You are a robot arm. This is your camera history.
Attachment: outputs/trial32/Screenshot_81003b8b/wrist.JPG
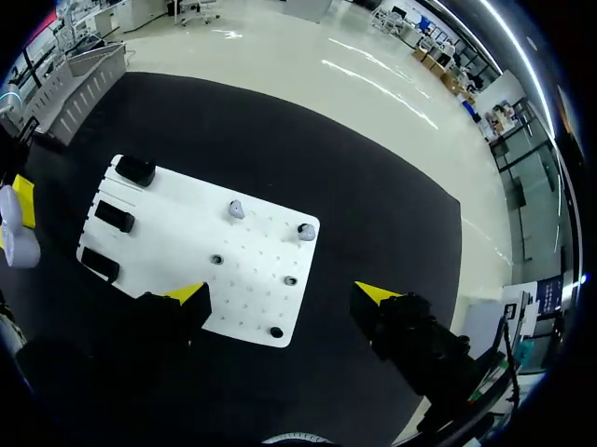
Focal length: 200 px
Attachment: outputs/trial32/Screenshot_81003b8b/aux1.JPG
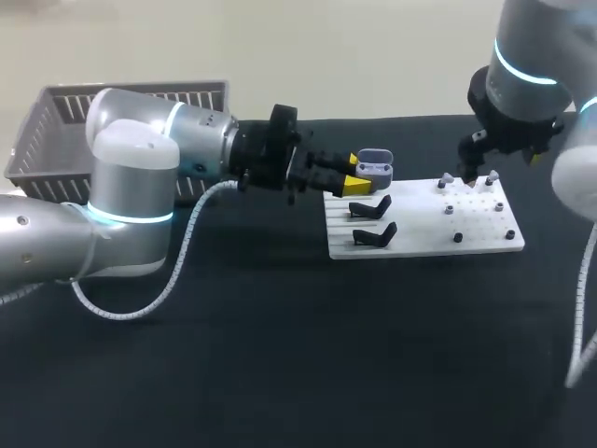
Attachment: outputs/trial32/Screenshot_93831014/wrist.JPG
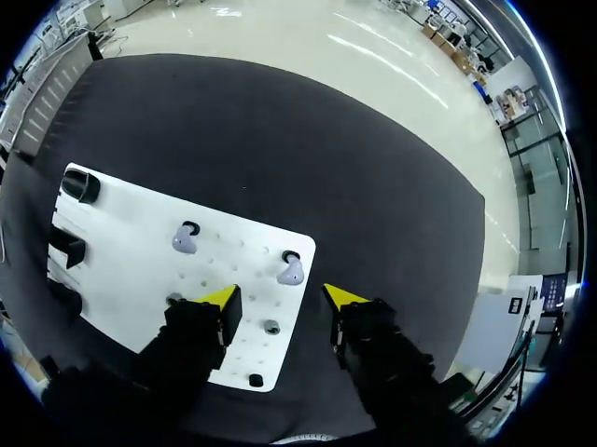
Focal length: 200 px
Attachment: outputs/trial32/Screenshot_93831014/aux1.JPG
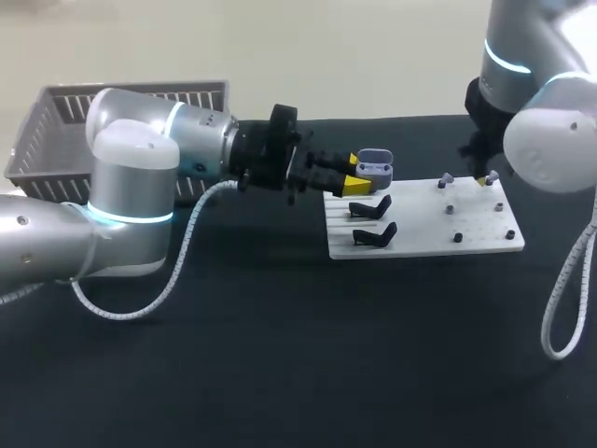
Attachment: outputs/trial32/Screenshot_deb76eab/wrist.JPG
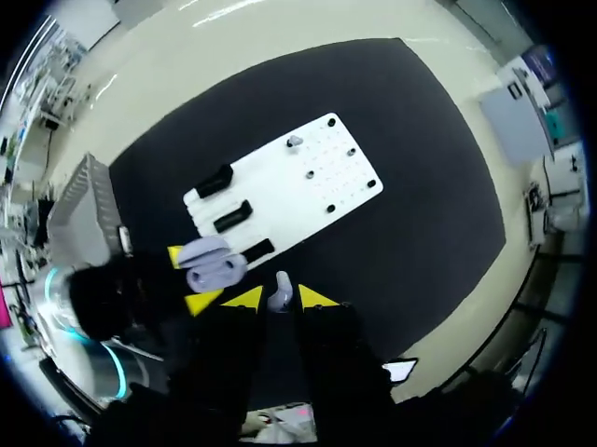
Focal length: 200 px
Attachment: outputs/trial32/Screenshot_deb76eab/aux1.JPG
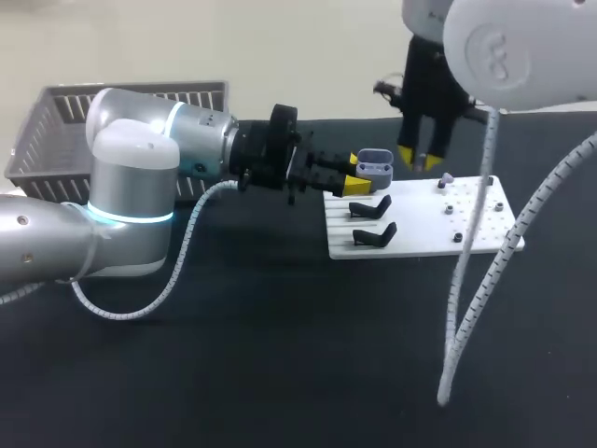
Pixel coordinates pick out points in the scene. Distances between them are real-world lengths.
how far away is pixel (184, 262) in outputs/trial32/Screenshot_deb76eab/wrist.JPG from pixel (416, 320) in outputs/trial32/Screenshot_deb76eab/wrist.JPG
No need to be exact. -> 41 cm.
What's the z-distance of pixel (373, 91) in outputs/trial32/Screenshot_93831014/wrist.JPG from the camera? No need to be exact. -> 22 cm.
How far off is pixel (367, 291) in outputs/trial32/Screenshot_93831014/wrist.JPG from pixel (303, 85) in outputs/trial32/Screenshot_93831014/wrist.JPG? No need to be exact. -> 24 cm.
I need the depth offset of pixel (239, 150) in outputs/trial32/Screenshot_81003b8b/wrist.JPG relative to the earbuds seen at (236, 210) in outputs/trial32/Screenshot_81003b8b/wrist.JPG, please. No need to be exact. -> 6 cm.
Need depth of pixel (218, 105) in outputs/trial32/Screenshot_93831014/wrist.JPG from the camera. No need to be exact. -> 17 cm.
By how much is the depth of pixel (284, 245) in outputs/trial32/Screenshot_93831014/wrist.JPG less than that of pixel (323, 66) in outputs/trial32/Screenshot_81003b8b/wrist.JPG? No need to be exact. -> 17 cm.
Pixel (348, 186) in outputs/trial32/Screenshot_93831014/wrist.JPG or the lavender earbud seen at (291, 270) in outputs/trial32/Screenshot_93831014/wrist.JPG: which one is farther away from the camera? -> Pixel (348, 186) in outputs/trial32/Screenshot_93831014/wrist.JPG.
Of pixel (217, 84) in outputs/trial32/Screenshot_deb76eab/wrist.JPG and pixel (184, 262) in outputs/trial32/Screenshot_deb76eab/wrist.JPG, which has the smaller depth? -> Pixel (184, 262) in outputs/trial32/Screenshot_deb76eab/wrist.JPG.
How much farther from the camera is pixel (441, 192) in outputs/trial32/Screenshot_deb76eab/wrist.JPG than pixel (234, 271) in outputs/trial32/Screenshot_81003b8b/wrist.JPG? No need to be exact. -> 11 cm.
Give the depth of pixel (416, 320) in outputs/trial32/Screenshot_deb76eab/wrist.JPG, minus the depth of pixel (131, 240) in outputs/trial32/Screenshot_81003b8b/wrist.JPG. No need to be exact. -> 12 cm.
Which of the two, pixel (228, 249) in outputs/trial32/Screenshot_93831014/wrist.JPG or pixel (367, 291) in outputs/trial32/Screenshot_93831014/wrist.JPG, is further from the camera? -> Pixel (367, 291) in outputs/trial32/Screenshot_93831014/wrist.JPG.
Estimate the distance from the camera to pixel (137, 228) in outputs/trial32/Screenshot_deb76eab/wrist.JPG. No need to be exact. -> 30 cm.
